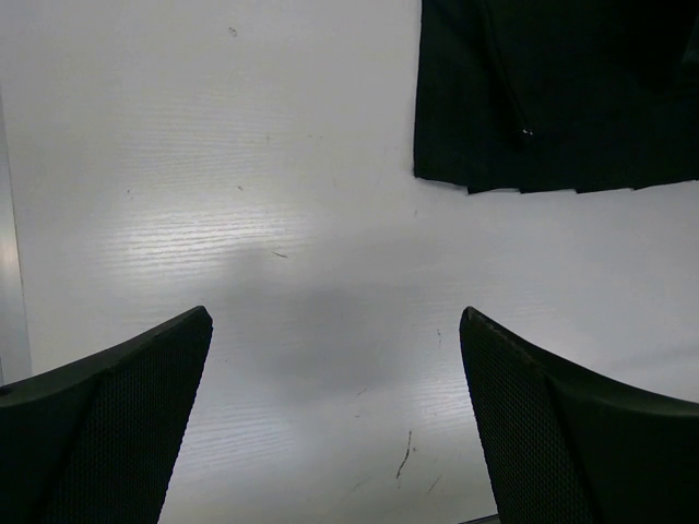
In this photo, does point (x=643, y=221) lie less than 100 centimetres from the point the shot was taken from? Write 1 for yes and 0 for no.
1
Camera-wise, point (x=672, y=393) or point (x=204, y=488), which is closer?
I'd say point (x=204, y=488).
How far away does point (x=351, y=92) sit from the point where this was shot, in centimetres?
I'd estimate 33.6 centimetres.
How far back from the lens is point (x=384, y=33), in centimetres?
I'd estimate 34.2 centimetres.
